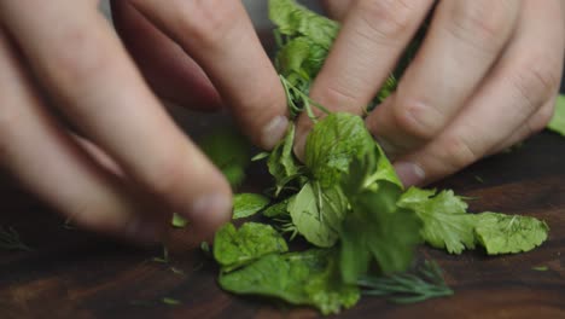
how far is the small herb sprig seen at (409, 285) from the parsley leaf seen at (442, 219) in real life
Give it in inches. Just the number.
1.4
